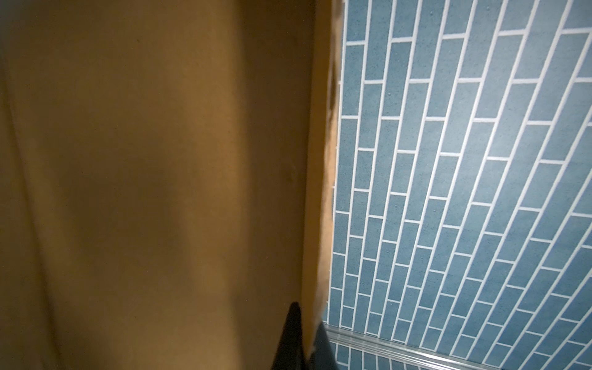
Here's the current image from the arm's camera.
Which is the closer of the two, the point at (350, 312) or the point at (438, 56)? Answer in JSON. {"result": "point at (438, 56)"}
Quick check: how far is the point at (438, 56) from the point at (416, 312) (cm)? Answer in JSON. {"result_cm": 60.2}
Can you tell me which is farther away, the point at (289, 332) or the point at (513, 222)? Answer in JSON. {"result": "point at (513, 222)"}
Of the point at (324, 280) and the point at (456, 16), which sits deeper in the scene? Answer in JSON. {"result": "point at (456, 16)"}
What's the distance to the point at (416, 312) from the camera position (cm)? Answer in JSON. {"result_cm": 60.2}
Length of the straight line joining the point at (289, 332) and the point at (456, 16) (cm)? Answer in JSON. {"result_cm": 49.6}
